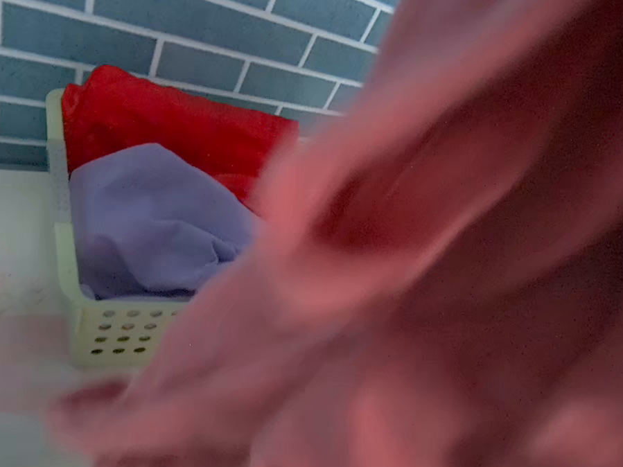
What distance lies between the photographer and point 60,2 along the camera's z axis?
36.4 centimetres

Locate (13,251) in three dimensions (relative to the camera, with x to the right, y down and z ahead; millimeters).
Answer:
(-239, 15, 361)

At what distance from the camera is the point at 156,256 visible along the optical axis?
0.316 metres

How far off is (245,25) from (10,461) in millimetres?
390

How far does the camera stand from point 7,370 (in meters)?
0.300

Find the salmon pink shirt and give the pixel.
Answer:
(576, 302)

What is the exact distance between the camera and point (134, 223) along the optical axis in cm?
31.4

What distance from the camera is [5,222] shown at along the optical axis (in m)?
0.374

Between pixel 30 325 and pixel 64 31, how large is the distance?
0.722 ft

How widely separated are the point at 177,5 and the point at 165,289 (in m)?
0.244

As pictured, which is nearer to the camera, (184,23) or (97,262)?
(97,262)

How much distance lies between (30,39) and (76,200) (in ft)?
0.492

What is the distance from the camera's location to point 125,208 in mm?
314

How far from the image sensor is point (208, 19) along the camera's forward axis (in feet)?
1.439

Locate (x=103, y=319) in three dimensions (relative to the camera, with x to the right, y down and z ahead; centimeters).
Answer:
(-13.5, 5.3, 29.0)

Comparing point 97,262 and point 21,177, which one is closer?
point 97,262

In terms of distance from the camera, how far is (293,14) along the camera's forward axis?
484mm
